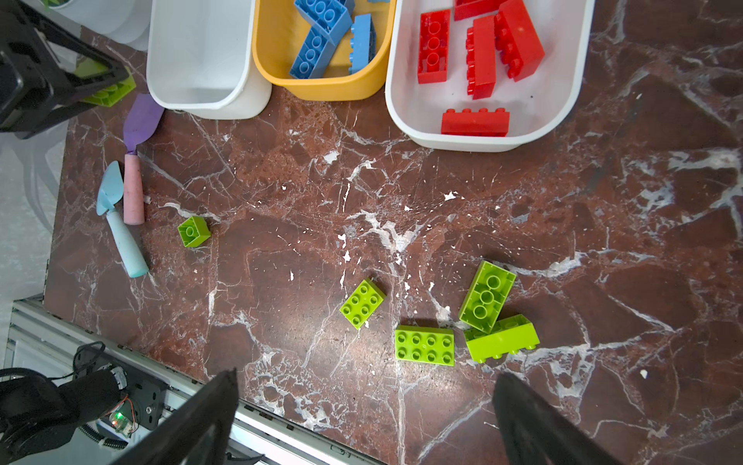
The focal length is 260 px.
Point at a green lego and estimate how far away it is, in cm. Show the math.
Location: (422, 344)
Endpoints: (395, 343), (454, 347)
Span in the image = √((454 − 395)² + (347 − 343)²) = 59 px
Actual span ≈ 6.2 cm
Depth = focal length × actual span ÷ span in the image = 260 × 6.2 ÷ 59 = 27.3 cm
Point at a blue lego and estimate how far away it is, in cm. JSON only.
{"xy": [365, 34], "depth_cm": 29.7}
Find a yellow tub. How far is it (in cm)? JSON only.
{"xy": [279, 28], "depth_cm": 33.3}
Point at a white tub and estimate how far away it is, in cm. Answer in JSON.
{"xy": [538, 99], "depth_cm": 27.4}
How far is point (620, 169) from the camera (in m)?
0.259
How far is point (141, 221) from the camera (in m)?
0.421
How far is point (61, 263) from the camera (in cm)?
49.2
